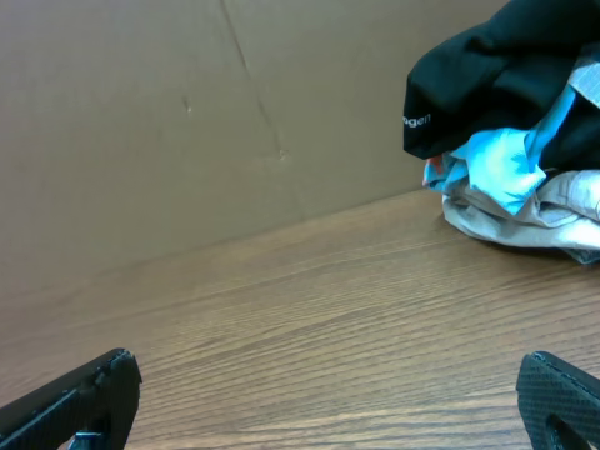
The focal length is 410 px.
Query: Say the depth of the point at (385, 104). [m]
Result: 0.551
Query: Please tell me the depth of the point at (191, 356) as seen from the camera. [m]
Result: 0.438
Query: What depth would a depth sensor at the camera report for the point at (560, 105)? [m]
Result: 0.340
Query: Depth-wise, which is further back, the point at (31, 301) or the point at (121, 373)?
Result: point at (31, 301)
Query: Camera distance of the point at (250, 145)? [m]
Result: 0.601
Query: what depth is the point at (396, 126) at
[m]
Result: 0.565
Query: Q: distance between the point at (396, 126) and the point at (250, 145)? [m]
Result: 0.213
